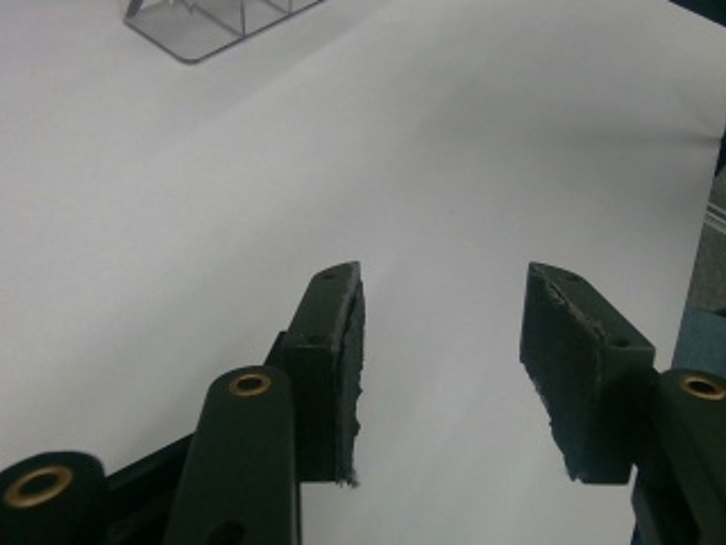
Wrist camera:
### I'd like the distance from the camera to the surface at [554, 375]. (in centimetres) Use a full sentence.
Along the camera's viewing axis, the surface at [554, 375] is 8.6 cm out.

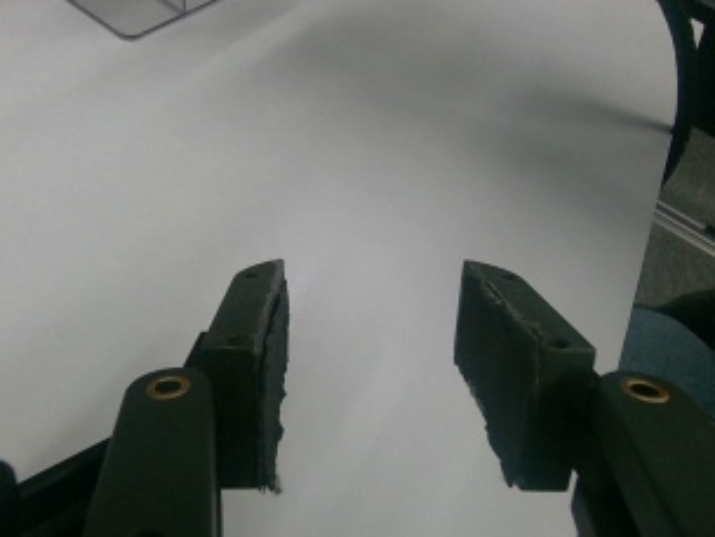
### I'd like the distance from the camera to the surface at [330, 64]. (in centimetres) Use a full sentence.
Along the camera's viewing axis, the surface at [330, 64] is 31.0 cm out.

